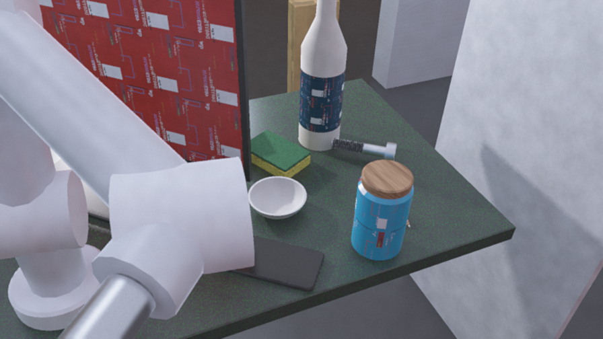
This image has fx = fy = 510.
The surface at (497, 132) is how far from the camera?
116.6 cm
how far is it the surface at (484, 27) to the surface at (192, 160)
74.9 cm
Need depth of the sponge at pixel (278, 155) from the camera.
87.0 cm
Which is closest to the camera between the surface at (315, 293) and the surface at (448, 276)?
the surface at (315, 293)
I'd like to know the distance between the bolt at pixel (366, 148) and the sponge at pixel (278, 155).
15.6 cm
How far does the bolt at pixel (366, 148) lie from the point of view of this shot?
89.3 cm
